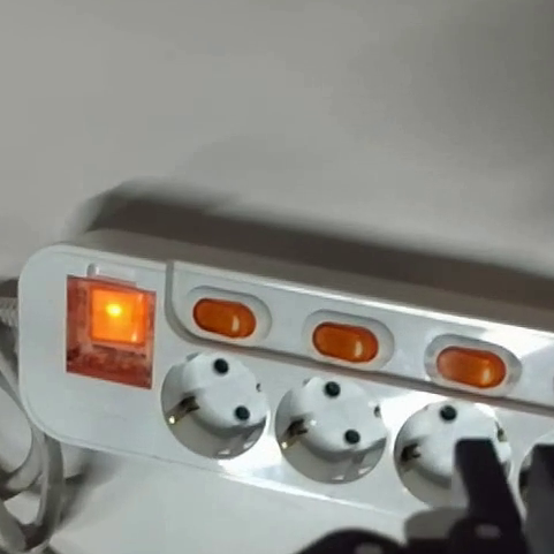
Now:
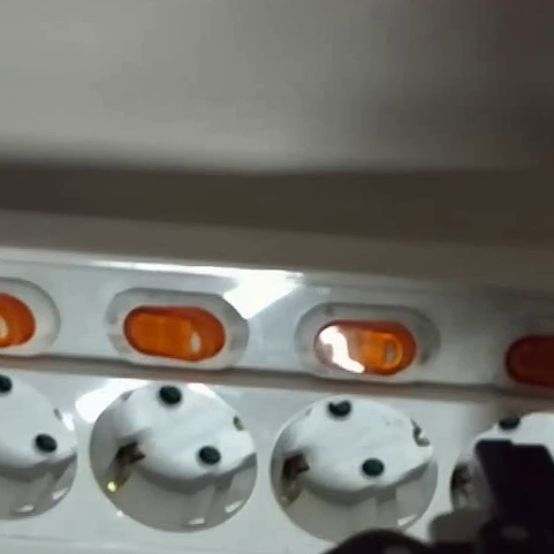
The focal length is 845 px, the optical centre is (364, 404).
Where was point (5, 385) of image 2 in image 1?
[334, 391]
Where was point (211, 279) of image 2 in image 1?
[502, 334]
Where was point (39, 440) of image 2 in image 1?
[348, 434]
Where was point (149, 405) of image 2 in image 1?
[432, 418]
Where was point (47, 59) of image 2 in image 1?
[404, 178]
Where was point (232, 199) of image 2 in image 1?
[510, 283]
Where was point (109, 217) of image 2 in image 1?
[422, 286]
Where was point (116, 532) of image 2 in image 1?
[398, 504]
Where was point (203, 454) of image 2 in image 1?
hidden
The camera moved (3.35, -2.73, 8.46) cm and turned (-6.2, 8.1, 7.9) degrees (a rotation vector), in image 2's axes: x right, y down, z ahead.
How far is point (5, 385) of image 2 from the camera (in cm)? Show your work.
Match in image 1: (334, 391)
Lens distortion: small
With the camera's turn undone = (334, 391) rotated by (6.2, -8.1, -7.9) degrees = (205, 311)
Disparity in x = 205 − 5 = 200 px
Pixels from centre = 205 − 364 = -159 px
Depth = (focal length × move right − pixels from centre × move ahead) / disparity = (845 × 3.35 − (-159) × 8.46) / 200 = (2830.75 − (-1345.14)) / 200 = 4175.89 / 200 = 20.9 cm
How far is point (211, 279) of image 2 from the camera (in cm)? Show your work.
Match in image 1: (502, 334)
Lens distortion: small
With the camera's turn undone = (502, 334) rotated by (6.2, -8.1, -7.9) degrees = (366, 232)
Disparity in x = 366 − 211 = 155 px
Pixels from centre = 366 − 364 = 2 px
Depth = (focal length × move right − pixels from centre × move ahead) / disparity = (845 × 3.35 − 2 × 8.46) / 155 = (2830.75 − 16.92) / 155 = 2813.83 / 155 = 18.2 cm
